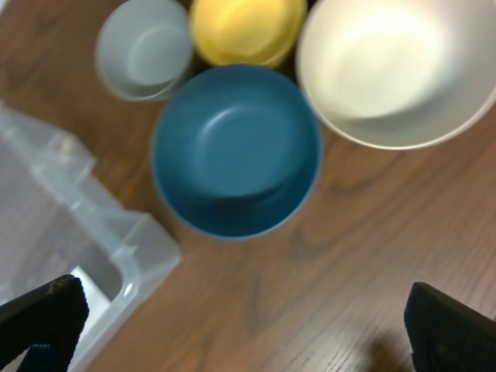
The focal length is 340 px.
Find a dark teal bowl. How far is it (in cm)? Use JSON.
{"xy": [238, 150], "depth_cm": 38.3}
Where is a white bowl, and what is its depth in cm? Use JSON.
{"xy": [405, 61], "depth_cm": 34.1}
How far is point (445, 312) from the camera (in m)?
0.08
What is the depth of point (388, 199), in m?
0.34
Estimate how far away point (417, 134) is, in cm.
32.4
